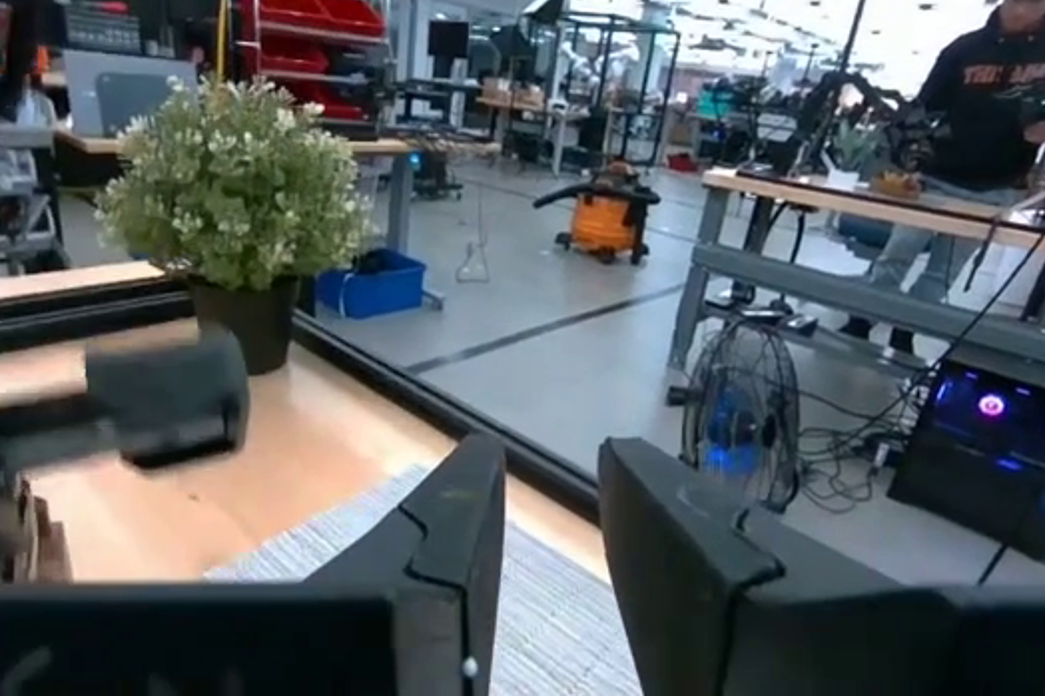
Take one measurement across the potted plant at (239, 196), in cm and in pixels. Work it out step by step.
True size ≈ 14.8 cm
Endpoints: (154, 114), (317, 272)
Size in pixels = √((317 - 154)² + (272 - 114)²) = 227 px
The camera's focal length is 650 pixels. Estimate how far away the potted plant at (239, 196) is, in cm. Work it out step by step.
Distance from the camera = focal length · true size / size in pixels = 650 · 14.8 / 227 = 42.4 cm
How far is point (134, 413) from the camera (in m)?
0.16
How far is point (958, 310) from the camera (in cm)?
215.0
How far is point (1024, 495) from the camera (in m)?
1.86
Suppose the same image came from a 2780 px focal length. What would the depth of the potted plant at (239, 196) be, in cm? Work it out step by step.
Distance from the camera = focal length · true size / size in pixels = 2780 · 14.8 / 227 = 181.3 cm
